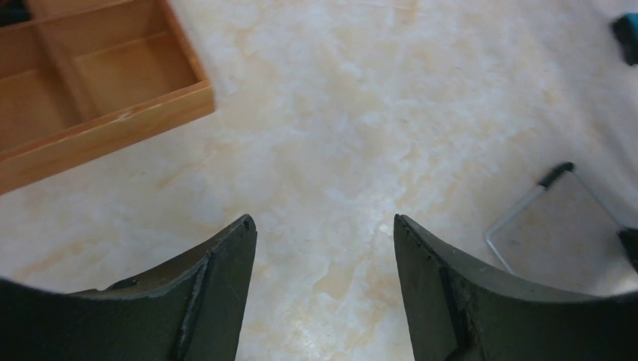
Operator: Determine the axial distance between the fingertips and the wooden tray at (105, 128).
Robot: 9.1 cm
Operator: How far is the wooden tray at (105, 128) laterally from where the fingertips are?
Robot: left by 15.3 cm
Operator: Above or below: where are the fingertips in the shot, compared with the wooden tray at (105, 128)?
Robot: below
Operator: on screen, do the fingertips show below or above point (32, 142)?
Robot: below
